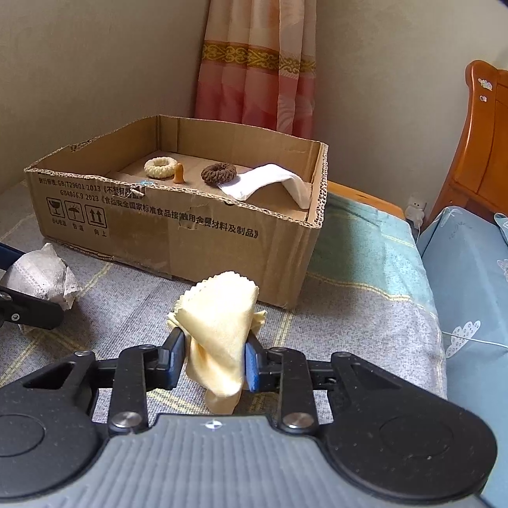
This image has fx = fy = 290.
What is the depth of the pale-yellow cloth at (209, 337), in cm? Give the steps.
Real size ≈ 5.5 cm
Opposite edges: (195, 381), (231, 271)
Size in pixels = √((231 - 195)² + (381 - 271)²) = 116 px
Distance = focal length · real size / size in pixels = 290 · 5.5 / 116 = 13.8 cm
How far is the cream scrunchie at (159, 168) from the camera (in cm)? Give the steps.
Real size ≈ 4.0 cm
Opposite edges: (143, 167), (176, 167)
Size in pixels = 176 - 143 = 33 px
Distance = focal length · real size / size in pixels = 290 · 4.0 / 33 = 35.2 cm
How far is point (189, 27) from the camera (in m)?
0.597
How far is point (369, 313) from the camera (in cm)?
22.0
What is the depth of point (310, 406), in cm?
6.2
